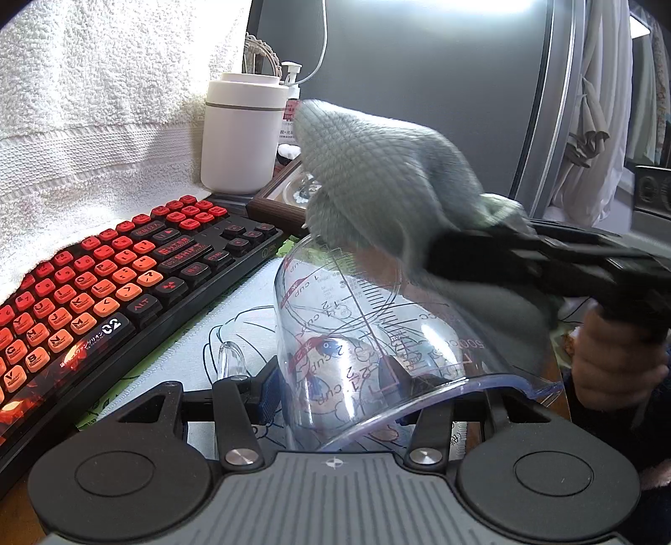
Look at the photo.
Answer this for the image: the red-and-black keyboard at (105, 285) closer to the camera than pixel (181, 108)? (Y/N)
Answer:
Y
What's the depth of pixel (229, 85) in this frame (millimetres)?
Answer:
Close to 253 mm.
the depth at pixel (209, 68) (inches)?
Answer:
Somewhere near 11.4 in.
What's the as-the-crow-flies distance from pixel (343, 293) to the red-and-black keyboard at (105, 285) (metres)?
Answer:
It's about 0.159 m.
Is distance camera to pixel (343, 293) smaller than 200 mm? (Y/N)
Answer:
Y
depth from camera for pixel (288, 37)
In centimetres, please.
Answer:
Estimated at 40.6 cm.
